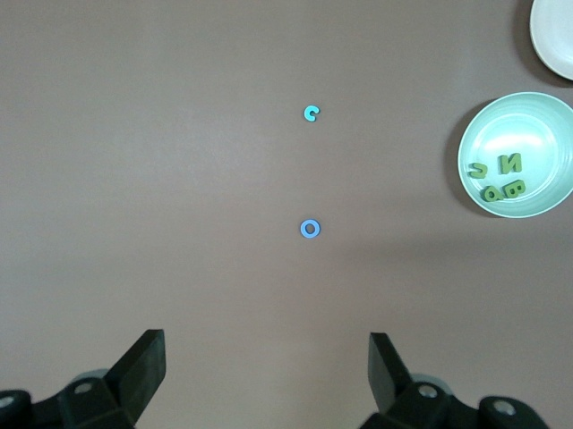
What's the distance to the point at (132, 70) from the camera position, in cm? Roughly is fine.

Close to 59 centimeters.

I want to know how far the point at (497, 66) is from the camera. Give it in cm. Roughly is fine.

The depth is 55 centimeters.

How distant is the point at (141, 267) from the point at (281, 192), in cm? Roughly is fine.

About 30 centimeters.

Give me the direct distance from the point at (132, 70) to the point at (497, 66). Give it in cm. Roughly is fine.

About 61 centimeters, straight-line.

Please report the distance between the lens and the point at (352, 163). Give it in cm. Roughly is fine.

Close to 59 centimeters.

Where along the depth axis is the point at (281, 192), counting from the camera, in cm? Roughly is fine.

Depth: 61 centimeters.

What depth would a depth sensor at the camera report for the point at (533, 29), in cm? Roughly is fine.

It's about 53 centimeters away.

